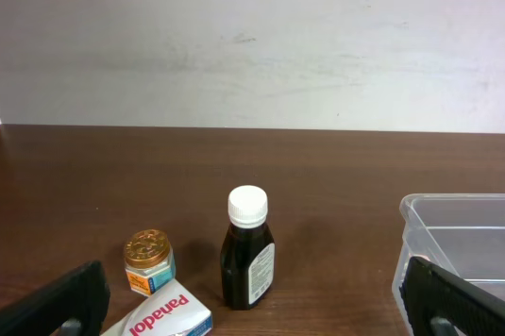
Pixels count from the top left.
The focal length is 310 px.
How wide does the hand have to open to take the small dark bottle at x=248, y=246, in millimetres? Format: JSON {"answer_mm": 43}
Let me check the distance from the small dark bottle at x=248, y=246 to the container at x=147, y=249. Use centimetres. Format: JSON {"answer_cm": 9.2}
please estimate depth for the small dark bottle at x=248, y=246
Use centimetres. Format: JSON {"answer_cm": 23.6}
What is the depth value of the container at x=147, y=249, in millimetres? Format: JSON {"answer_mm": 262}
